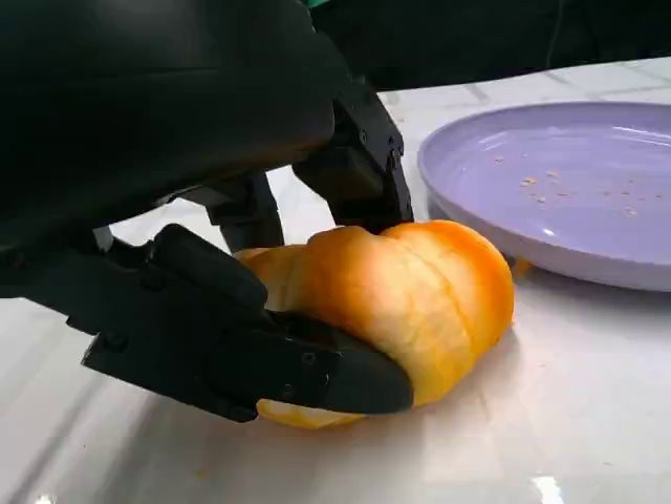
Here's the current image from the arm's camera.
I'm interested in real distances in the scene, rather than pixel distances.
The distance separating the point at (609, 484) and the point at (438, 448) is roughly 4 centimeters.
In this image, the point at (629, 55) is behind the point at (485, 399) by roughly 63 centimeters.
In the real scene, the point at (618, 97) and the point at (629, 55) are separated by 52 centimeters, point to point.
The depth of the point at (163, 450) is 13 centimeters.
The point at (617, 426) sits 12 centimeters from the camera.
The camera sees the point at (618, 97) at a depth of 39 centimeters.
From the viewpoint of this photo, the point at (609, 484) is 10 centimeters away.
